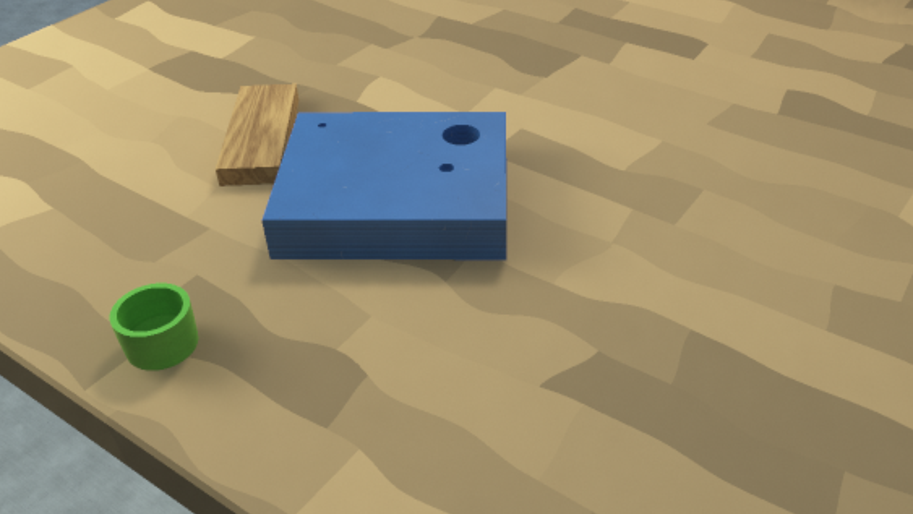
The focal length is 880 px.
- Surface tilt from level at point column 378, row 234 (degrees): 90 deg
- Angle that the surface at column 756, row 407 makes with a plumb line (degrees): 90 deg
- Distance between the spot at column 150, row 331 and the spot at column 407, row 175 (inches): 6 in
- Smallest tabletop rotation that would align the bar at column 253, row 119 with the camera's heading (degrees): 1 deg
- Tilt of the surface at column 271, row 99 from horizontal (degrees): 0 deg
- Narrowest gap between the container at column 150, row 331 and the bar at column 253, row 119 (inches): 4 in
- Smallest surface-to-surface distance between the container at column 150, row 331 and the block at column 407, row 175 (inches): 2 in
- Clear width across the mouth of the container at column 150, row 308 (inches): 1 in
